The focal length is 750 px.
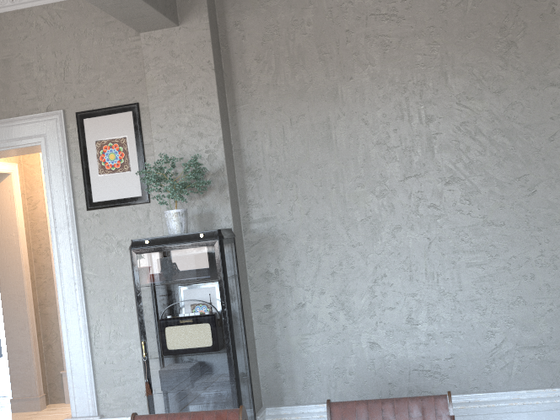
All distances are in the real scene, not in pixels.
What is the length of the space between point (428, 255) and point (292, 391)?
123cm

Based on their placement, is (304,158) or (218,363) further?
(304,158)

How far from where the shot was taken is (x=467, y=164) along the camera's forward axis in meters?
4.58

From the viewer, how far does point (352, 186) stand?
4.72m

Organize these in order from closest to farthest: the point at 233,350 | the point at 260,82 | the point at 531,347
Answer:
the point at 233,350 < the point at 531,347 < the point at 260,82

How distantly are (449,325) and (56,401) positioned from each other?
13.7ft

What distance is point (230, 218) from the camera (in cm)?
467

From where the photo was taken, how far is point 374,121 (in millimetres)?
4692

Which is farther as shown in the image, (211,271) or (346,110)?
(346,110)

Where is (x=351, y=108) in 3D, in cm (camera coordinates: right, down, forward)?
(45, -64, 472)

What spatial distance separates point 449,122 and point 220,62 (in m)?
1.50

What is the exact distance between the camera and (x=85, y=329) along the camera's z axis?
199 inches

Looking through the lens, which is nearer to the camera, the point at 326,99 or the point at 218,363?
the point at 218,363

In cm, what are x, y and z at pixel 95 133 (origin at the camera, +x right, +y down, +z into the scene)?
(-125, -52, 505)

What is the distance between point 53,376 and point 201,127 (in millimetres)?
3586

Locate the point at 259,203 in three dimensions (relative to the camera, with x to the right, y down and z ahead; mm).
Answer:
(-134, -41, 4842)

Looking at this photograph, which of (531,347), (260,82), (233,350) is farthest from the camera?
(260,82)

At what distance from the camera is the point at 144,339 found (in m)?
4.34

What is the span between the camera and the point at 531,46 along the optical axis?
451 centimetres

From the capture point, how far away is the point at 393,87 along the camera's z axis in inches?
184

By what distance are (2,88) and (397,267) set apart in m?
2.98

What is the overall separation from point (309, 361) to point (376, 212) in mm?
1043

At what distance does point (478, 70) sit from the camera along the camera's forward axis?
4.57 m
